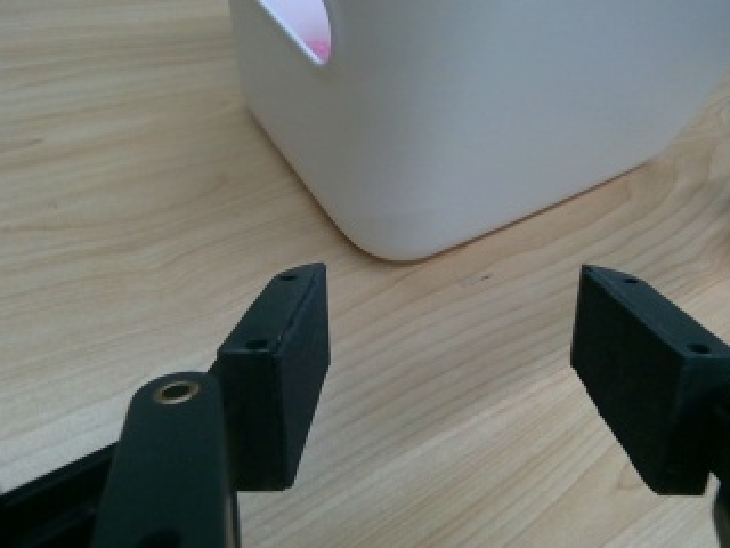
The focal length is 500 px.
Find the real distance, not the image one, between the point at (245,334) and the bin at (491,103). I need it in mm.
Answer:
Approximately 129 millimeters.
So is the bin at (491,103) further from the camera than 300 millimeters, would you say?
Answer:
No.
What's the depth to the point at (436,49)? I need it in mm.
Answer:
The depth is 146 millimeters.
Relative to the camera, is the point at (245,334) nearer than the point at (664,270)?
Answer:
Yes.
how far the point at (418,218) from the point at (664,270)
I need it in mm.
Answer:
My estimate is 155 millimeters.
